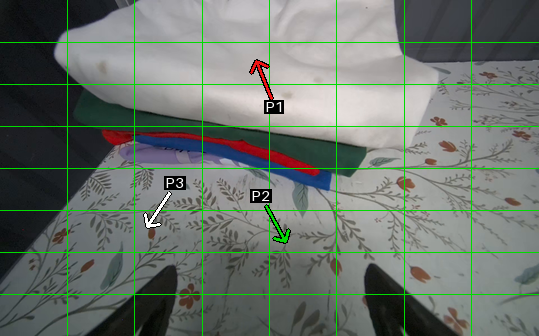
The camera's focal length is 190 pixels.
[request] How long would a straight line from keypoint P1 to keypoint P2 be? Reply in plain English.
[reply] Estimated: 5.6 inches.
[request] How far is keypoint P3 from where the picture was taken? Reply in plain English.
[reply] Keypoint P3 sits about 6.7 inches away.
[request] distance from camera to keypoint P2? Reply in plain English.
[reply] Its depth is about 6.0 inches.
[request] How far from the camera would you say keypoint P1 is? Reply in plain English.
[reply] It's roughly 6.3 inches from the lens.
